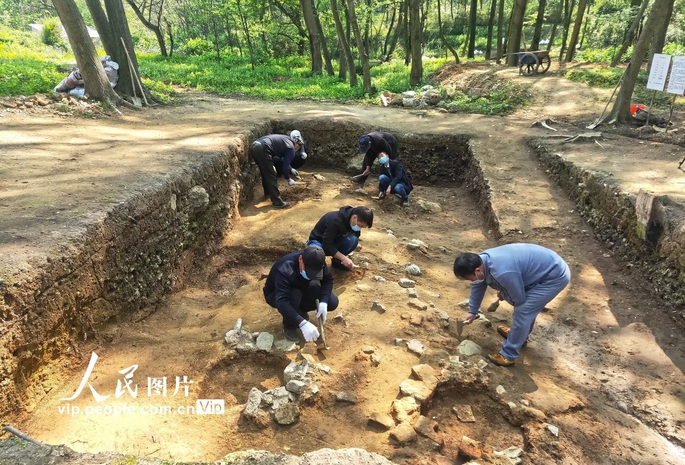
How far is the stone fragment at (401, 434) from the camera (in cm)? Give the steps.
Opposite edges: (389, 433), (416, 433)
Real size ≈ 19.3 cm
Apparent size = 416 − 389 = 27 px
Focal length ≈ 390 px
Depth = focal length × real size / apparent size = 390 × 19.3 / 27 = 278.8 cm
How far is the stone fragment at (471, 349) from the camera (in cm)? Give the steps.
Opposite edges: (457, 345), (481, 353)
Real size ≈ 23.5 cm
Apparent size = √((481 − 457)² + (353 − 345)²) = 25 px
Depth = focal length × real size / apparent size = 390 × 23.5 / 25 = 366.6 cm
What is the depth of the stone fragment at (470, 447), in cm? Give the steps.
Opposite edges: (458, 447), (482, 447)
Real size ≈ 17.0 cm
Apparent size = 482 − 458 = 24 px
Depth = focal length × real size / apparent size = 390 × 17.0 / 24 = 276.2 cm
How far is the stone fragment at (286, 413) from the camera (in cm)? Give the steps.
Opposite edges: (273, 413), (299, 413)
Real size ≈ 19.5 cm
Apparent size = 299 − 273 = 26 px
Depth = focal length × real size / apparent size = 390 × 19.5 / 26 = 292.5 cm
